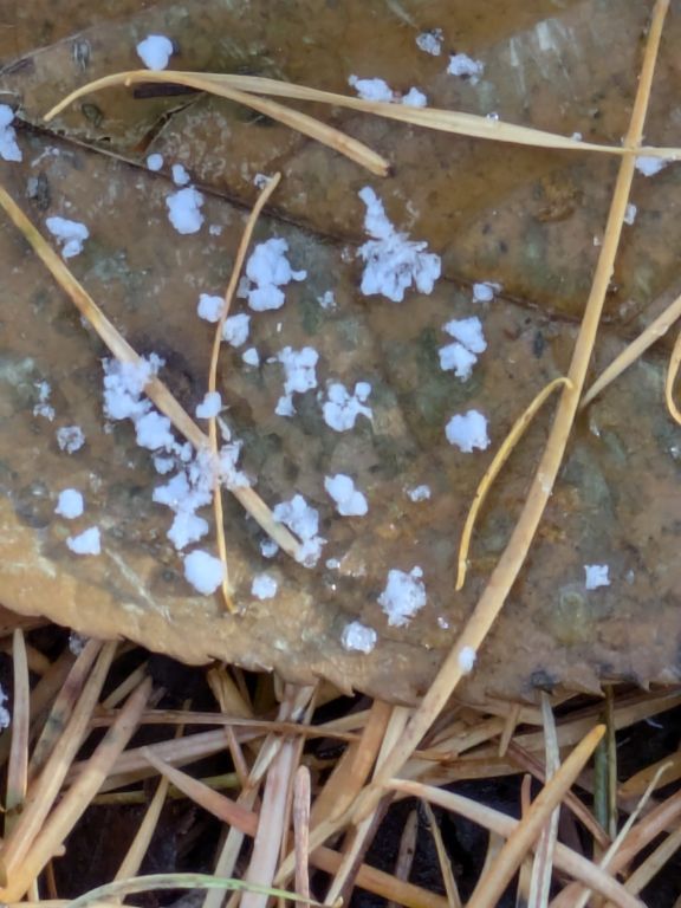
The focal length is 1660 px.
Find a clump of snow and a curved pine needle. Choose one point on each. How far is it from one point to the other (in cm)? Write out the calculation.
Clump of snow: at (170, 451), depth ~ 9.6 cm
Curved pine needle: at (212, 376), depth ~ 9.5 cm
Difference in the image plane ~ 0.5 cm
Depth difference = 9.6 - 9.5 = 0.1 cm
Distance = sqrt(difference in the image plane**2 + depth difference**2) = sqrt(0.5**2 + 0.1**2) = 0.5 cm
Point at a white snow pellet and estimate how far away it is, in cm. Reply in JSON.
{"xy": [393, 257], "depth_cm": 9.4}
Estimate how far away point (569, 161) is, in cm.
9.4
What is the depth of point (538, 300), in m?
0.095
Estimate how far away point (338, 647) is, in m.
0.095
